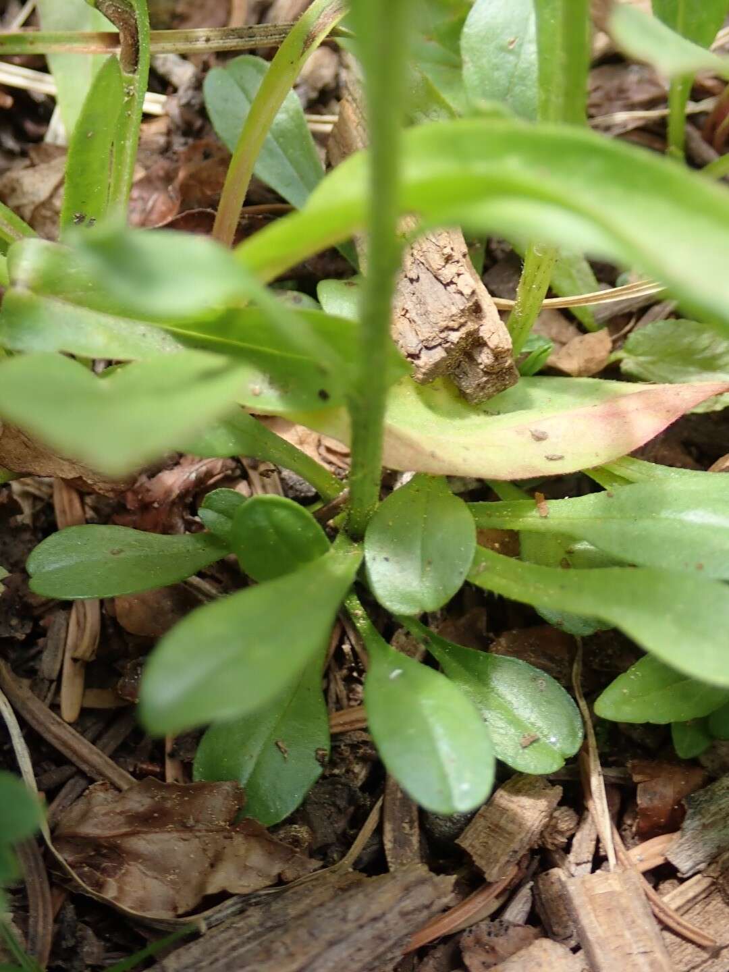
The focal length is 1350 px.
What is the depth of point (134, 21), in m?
0.16
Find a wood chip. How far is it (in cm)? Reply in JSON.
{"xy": [509, 824], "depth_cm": 15.3}
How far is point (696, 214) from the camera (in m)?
0.11
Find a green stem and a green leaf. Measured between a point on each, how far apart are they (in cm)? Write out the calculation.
Green stem: at (530, 293), depth: about 16.2 cm
Green leaf: at (243, 646), depth: about 12.0 cm
Difference in the image plane: about 4.8 cm
Depth difference = 16.2 - 12.0 = 4.2 cm
Total distance = sqrt(difference in the image plane^2 + depth difference^2) = sqrt(4.8^2 + 4.2^2) = 6.4 cm
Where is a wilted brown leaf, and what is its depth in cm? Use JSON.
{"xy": [170, 845], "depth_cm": 14.8}
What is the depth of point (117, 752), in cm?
15.9
